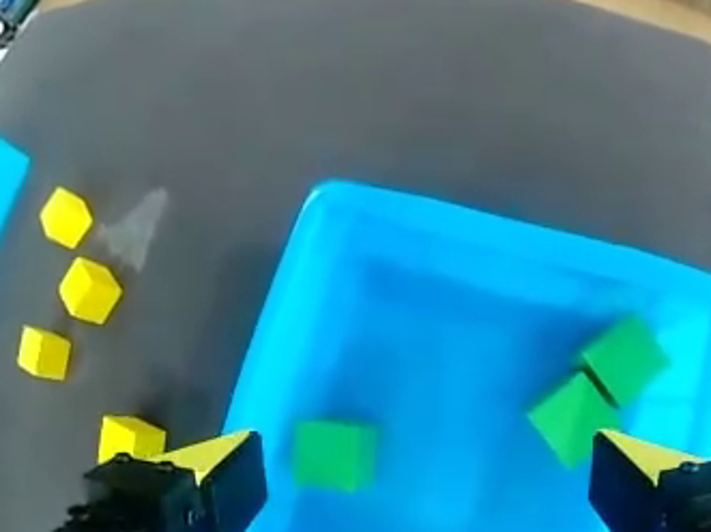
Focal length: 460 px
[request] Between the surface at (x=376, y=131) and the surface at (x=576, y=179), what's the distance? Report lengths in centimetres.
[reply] ~11.8 cm
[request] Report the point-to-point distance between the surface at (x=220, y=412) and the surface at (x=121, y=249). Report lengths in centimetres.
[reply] Best guess: 14.7 cm.
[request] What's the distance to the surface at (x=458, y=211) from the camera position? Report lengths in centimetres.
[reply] Estimated at 15.5 cm.
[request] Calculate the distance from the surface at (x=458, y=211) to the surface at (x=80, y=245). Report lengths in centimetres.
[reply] About 31.2 cm.
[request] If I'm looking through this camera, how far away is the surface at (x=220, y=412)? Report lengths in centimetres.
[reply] Roughly 24.2 cm.
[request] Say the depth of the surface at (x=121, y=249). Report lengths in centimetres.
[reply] Approximately 30.4 cm.
